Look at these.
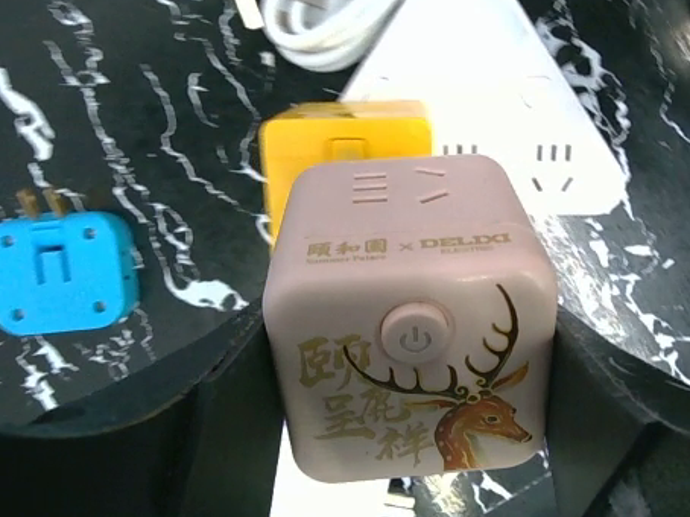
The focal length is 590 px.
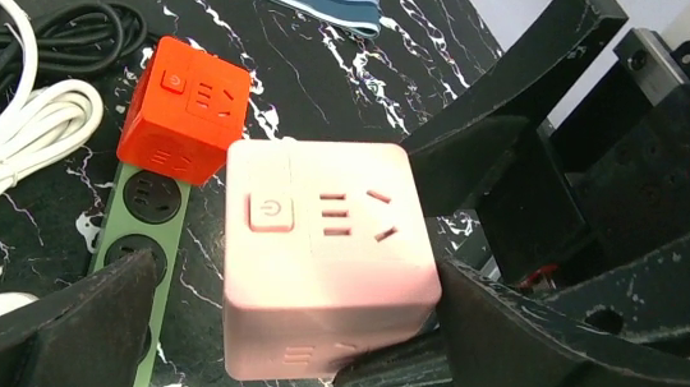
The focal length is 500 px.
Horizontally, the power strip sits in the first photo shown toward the right.
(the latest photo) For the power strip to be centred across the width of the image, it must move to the right.
